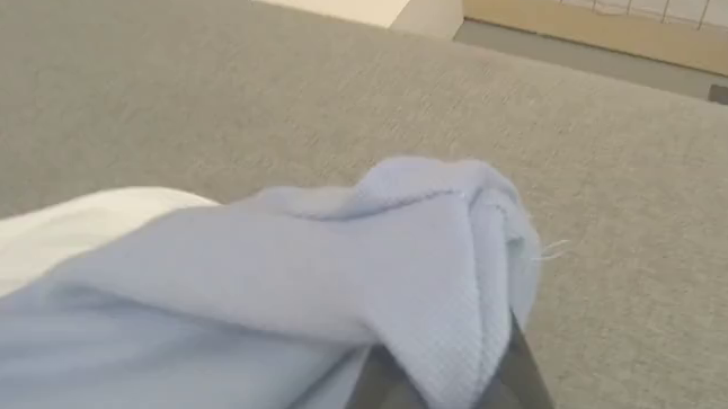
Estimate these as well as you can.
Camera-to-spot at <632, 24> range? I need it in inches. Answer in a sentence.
Looking through the camera, the spot at <632, 24> is about 30 in away.
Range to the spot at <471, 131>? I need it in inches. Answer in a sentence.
The camera depth at the spot at <471, 131> is 12 in.
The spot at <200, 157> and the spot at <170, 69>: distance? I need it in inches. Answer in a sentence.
The distance of the spot at <200, 157> from the spot at <170, 69> is about 3 in.
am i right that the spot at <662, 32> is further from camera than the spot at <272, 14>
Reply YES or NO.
YES.
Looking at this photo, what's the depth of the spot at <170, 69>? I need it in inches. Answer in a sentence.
The spot at <170, 69> sits 14 in from the camera.
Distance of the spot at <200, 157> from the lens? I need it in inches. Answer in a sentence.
The spot at <200, 157> appears at a camera distance of 12 in.
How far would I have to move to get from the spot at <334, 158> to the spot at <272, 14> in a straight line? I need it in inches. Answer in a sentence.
distance from the spot at <334, 158> to the spot at <272, 14> is roughly 6 in
